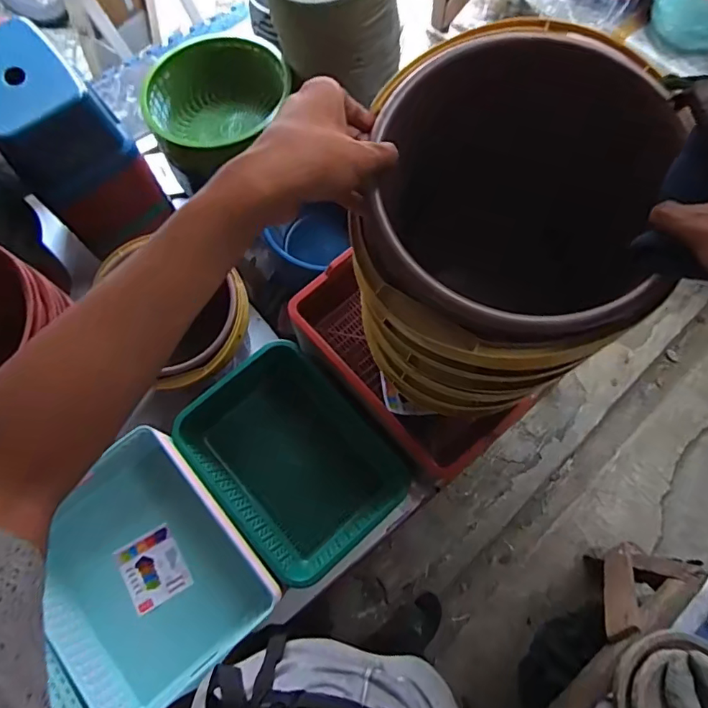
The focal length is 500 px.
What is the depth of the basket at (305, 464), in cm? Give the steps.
Endpoints: (222, 378), (359, 543)
Actual span ≈ 36.9 cm
Span in pixels = √((359 − 222)² + (543 − 378)²) = 214 px
Depth = focal length × actual span ÷ span in pixels = 500 × 36.9 ÷ 214 = 86.2 cm
